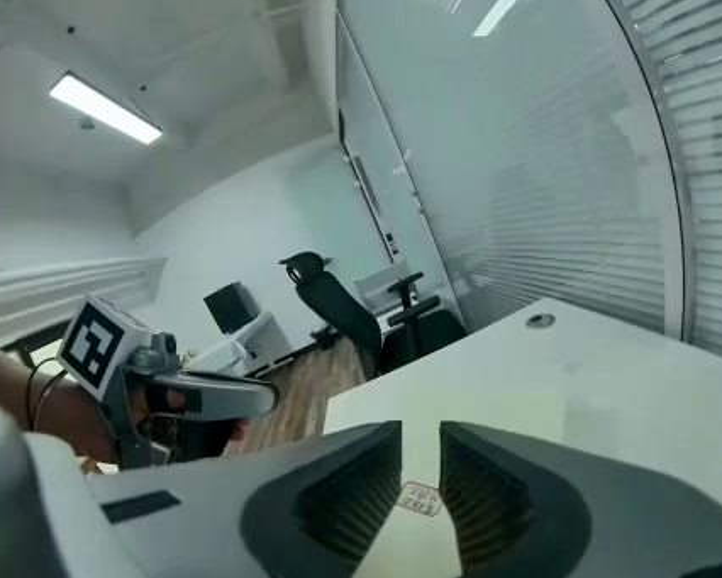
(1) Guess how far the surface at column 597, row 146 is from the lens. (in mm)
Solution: Its depth is about 265 mm.
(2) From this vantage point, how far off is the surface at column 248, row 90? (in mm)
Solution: About 2726 mm from the camera.
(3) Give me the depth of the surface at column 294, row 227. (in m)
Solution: Roughly 3.099 m.
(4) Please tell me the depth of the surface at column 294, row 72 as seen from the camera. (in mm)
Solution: The depth is 2703 mm.
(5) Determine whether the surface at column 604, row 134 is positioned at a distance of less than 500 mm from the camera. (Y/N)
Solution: Y
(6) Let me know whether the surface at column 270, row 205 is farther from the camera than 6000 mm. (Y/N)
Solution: N
